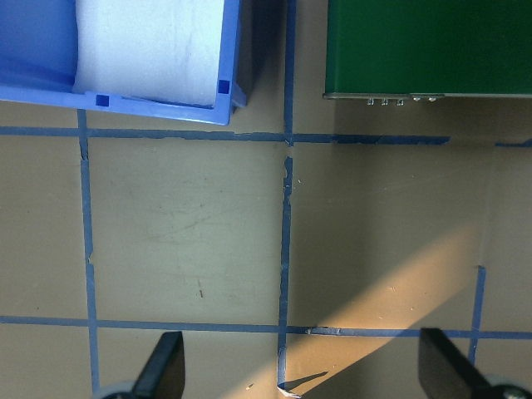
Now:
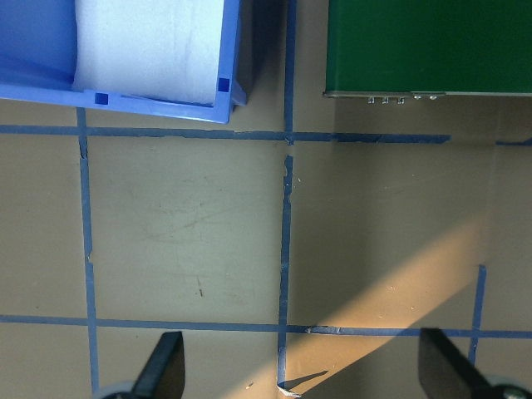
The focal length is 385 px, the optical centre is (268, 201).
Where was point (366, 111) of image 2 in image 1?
[366, 113]
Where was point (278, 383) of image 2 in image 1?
[278, 384]
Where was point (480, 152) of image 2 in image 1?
[480, 153]
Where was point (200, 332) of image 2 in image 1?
[200, 332]
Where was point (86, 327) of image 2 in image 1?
[87, 328]
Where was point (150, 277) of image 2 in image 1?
[150, 278]
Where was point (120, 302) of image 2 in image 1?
[120, 303]
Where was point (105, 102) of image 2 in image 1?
[106, 104]
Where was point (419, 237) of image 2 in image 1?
[418, 238]
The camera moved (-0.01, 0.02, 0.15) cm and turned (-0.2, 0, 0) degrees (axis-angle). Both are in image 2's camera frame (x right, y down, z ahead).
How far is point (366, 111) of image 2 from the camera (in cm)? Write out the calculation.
In image 1: (366, 113)
Lens distortion: small
With the camera's turn undone = (366, 113) rotated by (0.2, 0, 0) degrees = (366, 112)
Shift in y = 112 - 111 = 1 px, too small to triangulate
Depth ~ 43.9 cm
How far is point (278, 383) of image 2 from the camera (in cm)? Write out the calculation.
In image 1: (278, 384)
Lens distortion: small
With the camera's turn undone = (278, 384) rotated by (0.2, 0, 0) degrees = (278, 382)
Shift in y = 382 - 383 = -1 px, too small to triangulate
Depth ~ 49.9 cm
